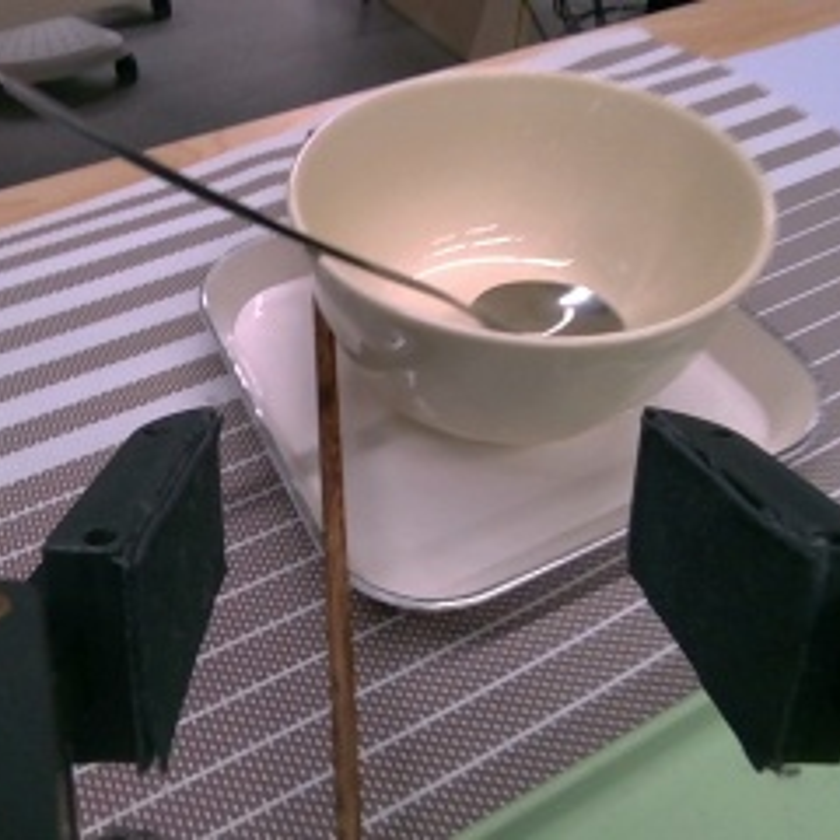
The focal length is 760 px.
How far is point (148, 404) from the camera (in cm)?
23.8
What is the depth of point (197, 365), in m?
0.25
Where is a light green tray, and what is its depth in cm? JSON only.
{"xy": [666, 785], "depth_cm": 16.0}
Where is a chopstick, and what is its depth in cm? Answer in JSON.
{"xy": [327, 379], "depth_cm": 21.0}
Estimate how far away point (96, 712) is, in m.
0.07
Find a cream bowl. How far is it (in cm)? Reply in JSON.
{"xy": [495, 176], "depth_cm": 24.1}
